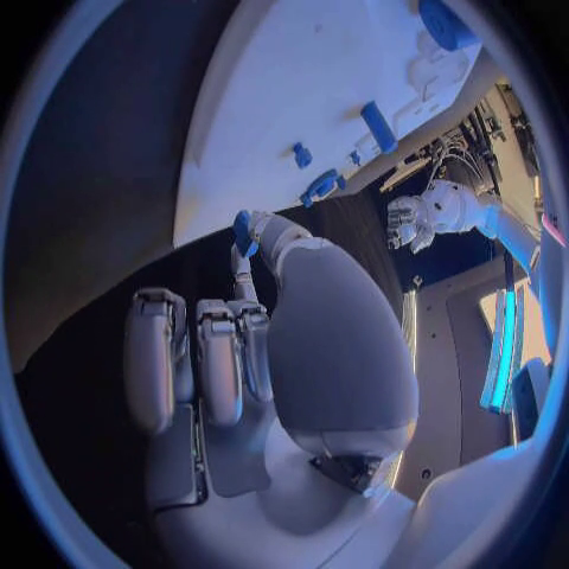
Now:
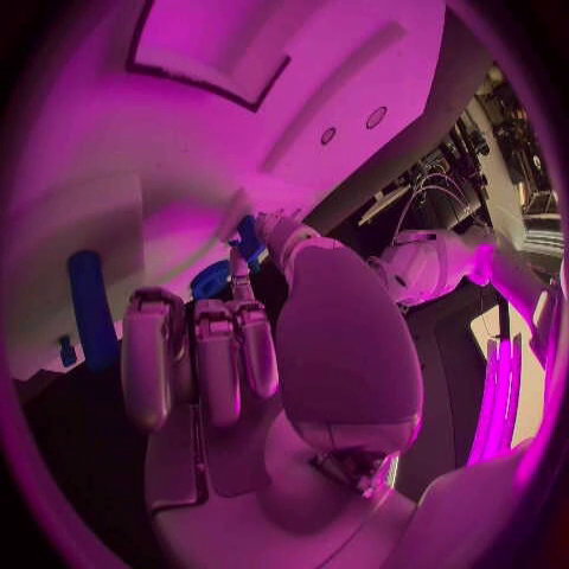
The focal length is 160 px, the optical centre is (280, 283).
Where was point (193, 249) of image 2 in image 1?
[346, 145]
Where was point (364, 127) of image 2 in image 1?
[427, 110]
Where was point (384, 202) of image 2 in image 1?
[406, 170]
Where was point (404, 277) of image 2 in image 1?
[440, 204]
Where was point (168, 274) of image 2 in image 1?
[327, 156]
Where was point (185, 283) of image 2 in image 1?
[314, 177]
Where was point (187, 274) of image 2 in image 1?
[324, 167]
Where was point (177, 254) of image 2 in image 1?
[344, 142]
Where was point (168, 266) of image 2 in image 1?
[335, 148]
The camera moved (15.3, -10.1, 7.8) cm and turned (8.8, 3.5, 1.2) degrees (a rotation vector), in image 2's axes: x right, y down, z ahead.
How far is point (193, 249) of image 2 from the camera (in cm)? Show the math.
Same point in image 1: (346, 145)
Lens distortion: too large to triangulate
Depth: about 12.8 cm
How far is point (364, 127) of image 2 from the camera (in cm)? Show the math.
Same point in image 1: (427, 110)
Lens distortion: too large to triangulate
Depth: about 9.5 cm
